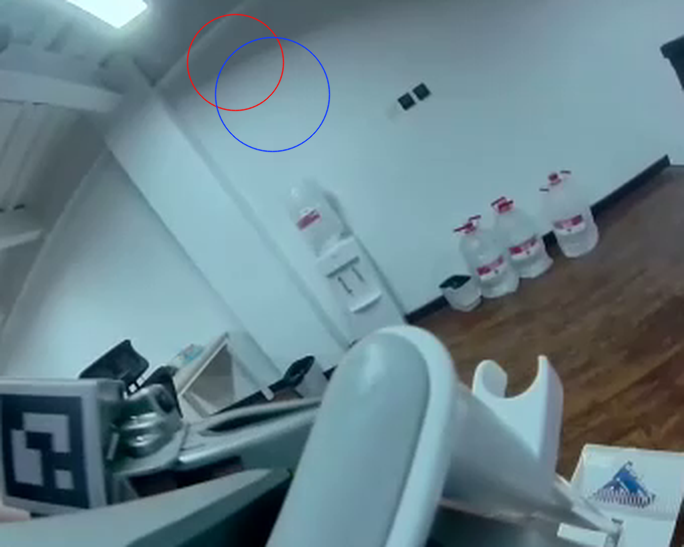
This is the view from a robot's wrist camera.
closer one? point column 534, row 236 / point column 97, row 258 The closer one is point column 534, row 236.
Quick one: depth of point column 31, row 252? Approximately 7.1 feet.
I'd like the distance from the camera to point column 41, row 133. Roughly 5.3 feet from the viewpoint.
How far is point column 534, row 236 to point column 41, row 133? Estimated: 12.0 feet.
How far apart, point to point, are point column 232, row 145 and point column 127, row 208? That's roughly 3.4 feet.
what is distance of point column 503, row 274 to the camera 6.3 feet from the camera.
